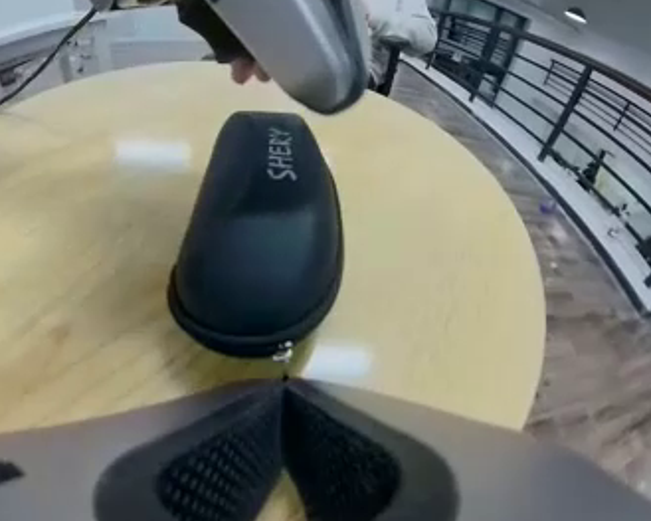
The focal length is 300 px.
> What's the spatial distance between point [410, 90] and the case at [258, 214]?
3822 millimeters
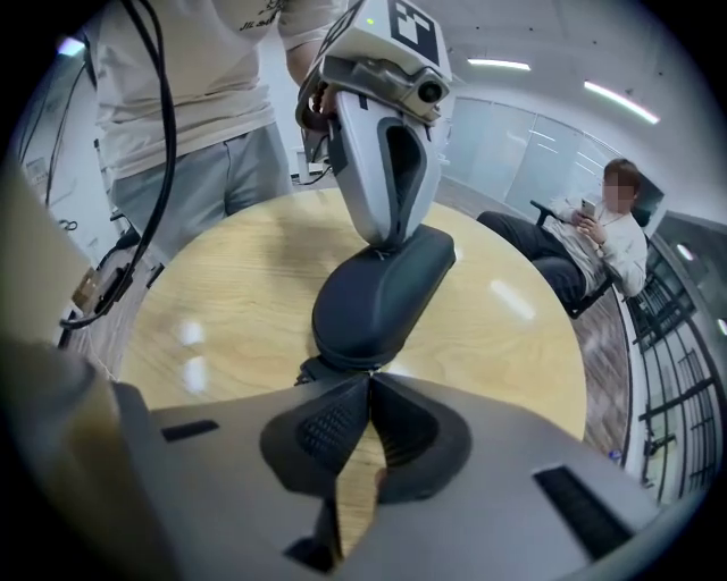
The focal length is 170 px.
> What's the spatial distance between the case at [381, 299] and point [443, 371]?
85 millimeters
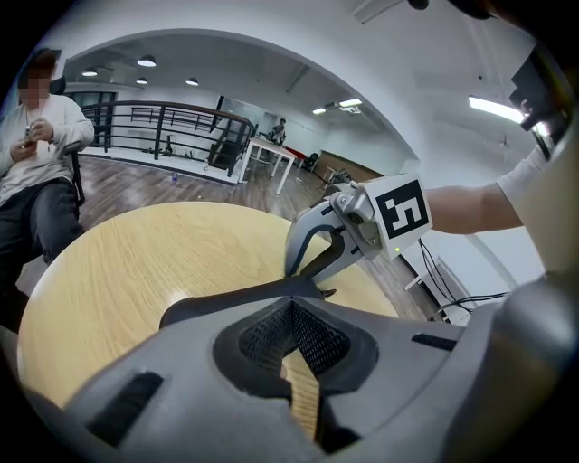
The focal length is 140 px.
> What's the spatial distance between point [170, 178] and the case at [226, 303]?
2282 millimeters
